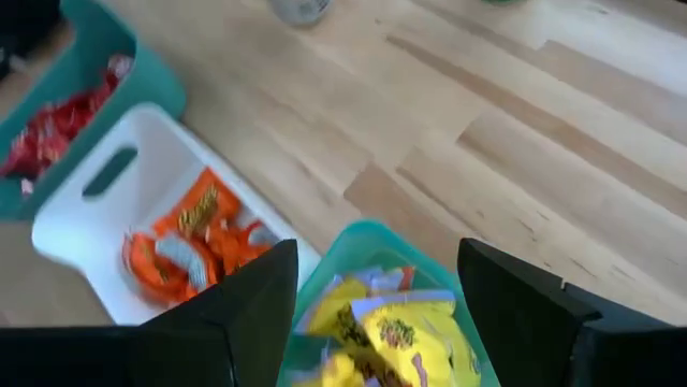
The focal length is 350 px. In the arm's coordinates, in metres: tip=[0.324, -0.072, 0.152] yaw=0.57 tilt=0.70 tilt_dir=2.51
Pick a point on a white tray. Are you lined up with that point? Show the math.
White tray: pixel (82, 225)
Where the gripper would land if lowered straight down: (427, 278)
Gap right in the image ≈ -0.272 m
Gap up in the image ≈ 0.043 m
Image right, in the arm's axes = (cos(yaw), sin(yaw)) = (cos(0.57), sin(0.57)) = (0.842, 0.540)
Image up, in the arm's axes = (-sin(yaw), cos(yaw)) = (-0.540, 0.842)
Move = gap right × image right + gap up × image up = -0.272 × (0.842, 0.540) + 0.043 × (-0.540, 0.842) = (-0.252, -0.111) m
Goal = tip + move = (0.324, -0.072) + (-0.252, -0.111) = (0.072, -0.183) m
Length of the move = √((-0.252)² + (-0.111)²) = 0.275 m
Lined up (within 0.02 m)? 0.275 ≥ 0.02, so no
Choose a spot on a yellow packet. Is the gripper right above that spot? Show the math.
Yellow packet: pixel (406, 321)
Where the gripper would land if lowered straight down: (427, 278)
Gap right in the image ≈ -0.010 m
Gap up in the image ≈ -0.027 m
Image right, in the arm's axes = (cos(yaw), sin(yaw)) = (cos(0.57), sin(0.57)) = (0.842, 0.540)
Image up, in the arm's axes = (-sin(yaw), cos(yaw)) = (-0.540, 0.842)
Move = gap right × image right + gap up × image up = -0.010 × (0.842, 0.540) + (-0.027) × (-0.540, 0.842) = (0.006, -0.028) m
Goal = tip + move = (0.324, -0.072) + (0.006, -0.028) = (0.330, -0.100) m
Length of the move = √(0.006² + (-0.028)²) = 0.029 m
Lined up (within 0.02 m)? 0.029 ≥ 0.02, so no
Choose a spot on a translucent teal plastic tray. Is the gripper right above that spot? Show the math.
Translucent teal plastic tray: pixel (103, 39)
Where the gripper would land if lowered straight down: (427, 278)
Gap right in the image ≈ -0.313 m
Gap up in the image ≈ 0.244 m
Image right, in the arm's axes = (cos(yaw), sin(yaw)) = (cos(0.57), sin(0.57)) = (0.842, 0.540)
Image up, in the arm's axes = (-sin(yaw), cos(yaw)) = (-0.540, 0.842)
Move = gap right × image right + gap up × image up = -0.313 × (0.842, 0.540) + 0.244 × (-0.540, 0.842) = (-0.395, 0.036) m
Goal = tip + move = (0.324, -0.072) + (-0.395, 0.036) = (-0.071, -0.036) m
Length of the move = √((-0.395)² + 0.036²) = 0.397 m
Lined up (within 0.02 m)? 0.397 ≥ 0.02, so no
